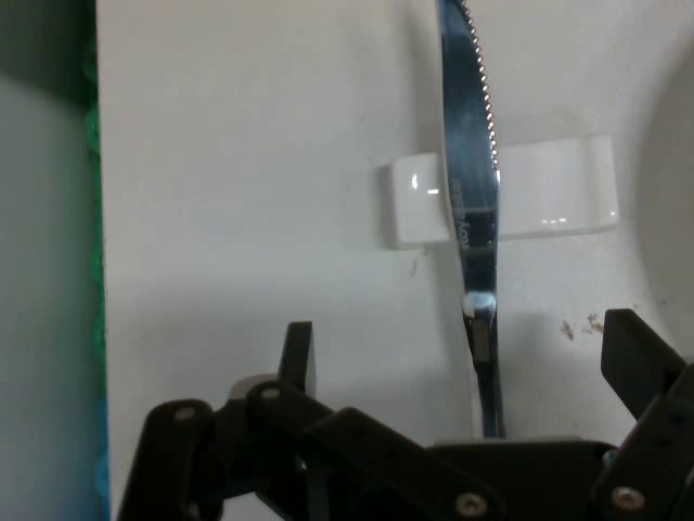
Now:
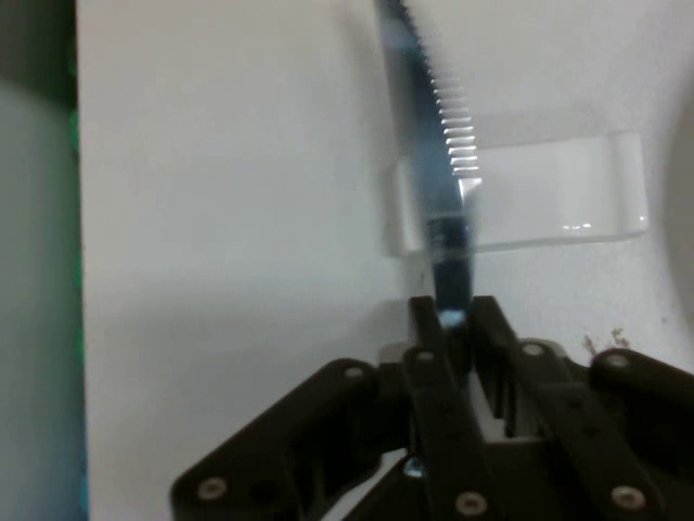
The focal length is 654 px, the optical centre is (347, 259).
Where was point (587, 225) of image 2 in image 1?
[563, 219]
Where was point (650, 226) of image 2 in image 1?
[620, 220]
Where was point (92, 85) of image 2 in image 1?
[110, 92]
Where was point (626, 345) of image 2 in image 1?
[600, 329]
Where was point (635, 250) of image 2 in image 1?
[609, 242]
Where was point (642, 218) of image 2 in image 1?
[613, 213]
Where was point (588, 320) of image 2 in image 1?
[566, 307]
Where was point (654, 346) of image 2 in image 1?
hidden
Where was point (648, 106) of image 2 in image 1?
[622, 110]
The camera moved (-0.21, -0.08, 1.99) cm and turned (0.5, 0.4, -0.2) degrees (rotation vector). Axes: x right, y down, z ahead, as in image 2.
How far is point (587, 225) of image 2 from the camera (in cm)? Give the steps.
In image 1: (563, 219)
Lens distortion: small
Corrected for the turn = (563, 219) rotated by (-0.5, -0.4, 0.2) degrees = (558, 226)
Shift in x = 558 - 587 = -29 px
Pixels from centre = 558 - 347 = 211 px
Depth = (focal length * move right - pixels from centre * move ahead) / shift = (654 * (-0.21) - 211 * 1.99) / (-29) = (-137.34 - 419.89) / (-29) = -557.23 / (-29) = 19.2 cm
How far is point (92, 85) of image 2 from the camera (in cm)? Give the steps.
In image 1: (110, 92)
Lens distortion: small
Corrected for the turn = (110, 92) rotated by (-0.5, -0.4, 0.2) degrees = (106, 97)
Shift in x = 106 - 92 = 14 px
Pixels from centre = 106 - 347 = -241 px
Depth = (focal length * move right - pixels from centre * move ahead) / shift = (654 * (-0.21) - (-241) * 1.99) / 14 = (-137.34 - (-479.59)) / 14 = 342.25 / 14 = 24.4 cm
